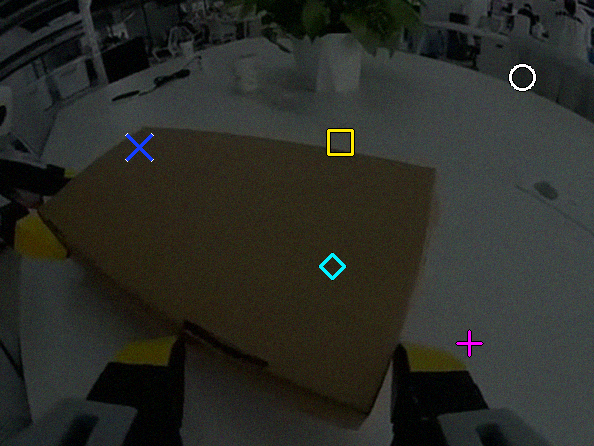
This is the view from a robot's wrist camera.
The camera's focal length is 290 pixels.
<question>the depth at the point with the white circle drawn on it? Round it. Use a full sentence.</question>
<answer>The point with the white circle drawn on it has a depth from the camera of 71 cm.</answer>
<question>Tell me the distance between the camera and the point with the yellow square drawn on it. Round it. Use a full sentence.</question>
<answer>In this image, the depth of the point with the yellow square drawn on it is roughly 40 cm.</answer>
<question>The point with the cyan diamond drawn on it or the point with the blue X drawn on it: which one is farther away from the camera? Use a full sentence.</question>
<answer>In terms of distance to the camera, between the point with the cyan diamond drawn on it and the point with the blue X drawn on it the larger belongs to the point with the blue X drawn on it.</answer>
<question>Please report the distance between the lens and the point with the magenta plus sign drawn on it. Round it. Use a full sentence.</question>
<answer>The camera sees the point with the magenta plus sign drawn on it at a depth of 17 cm.</answer>
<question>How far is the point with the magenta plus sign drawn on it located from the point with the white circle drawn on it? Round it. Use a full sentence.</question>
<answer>The real-world distance between the point with the magenta plus sign drawn on it and the point with the white circle drawn on it is approximately 104 cm.</answer>
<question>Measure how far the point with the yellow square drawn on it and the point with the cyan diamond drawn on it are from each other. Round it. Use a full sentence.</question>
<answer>Taking depth into account, the point with the yellow square drawn on it and the point with the cyan diamond drawn on it are 30 cm apart.</answer>
